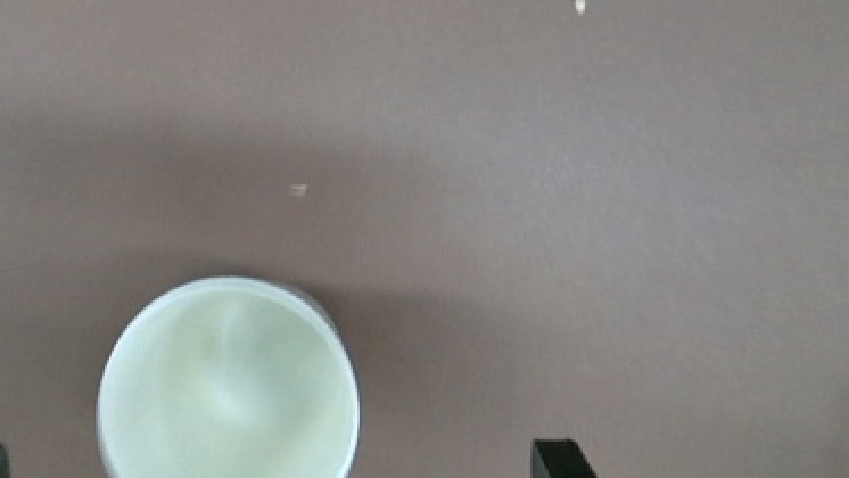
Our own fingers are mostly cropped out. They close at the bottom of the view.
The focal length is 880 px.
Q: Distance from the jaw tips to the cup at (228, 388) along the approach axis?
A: About 165mm.
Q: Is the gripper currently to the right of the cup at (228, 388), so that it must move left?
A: Yes.
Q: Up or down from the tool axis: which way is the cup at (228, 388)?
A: Down.
